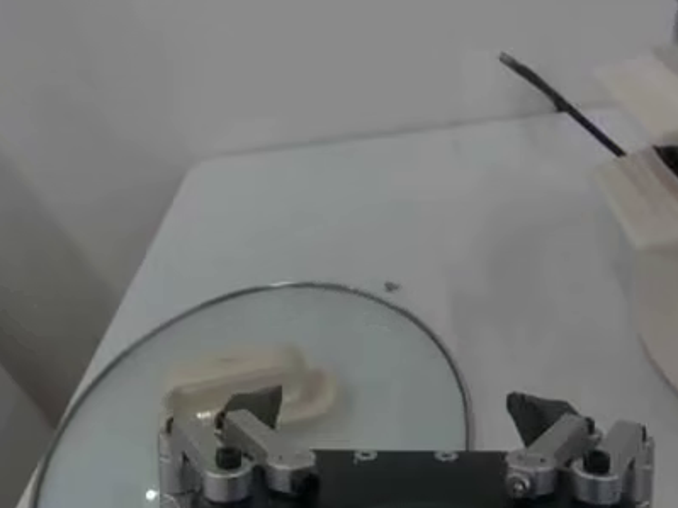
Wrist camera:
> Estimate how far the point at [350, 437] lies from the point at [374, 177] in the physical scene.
Around 32.9 cm, point to point.
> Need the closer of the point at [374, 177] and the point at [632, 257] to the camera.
The point at [632, 257].
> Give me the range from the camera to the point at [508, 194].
54.8 cm from the camera.
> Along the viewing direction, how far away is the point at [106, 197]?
It's 74.8 cm away.
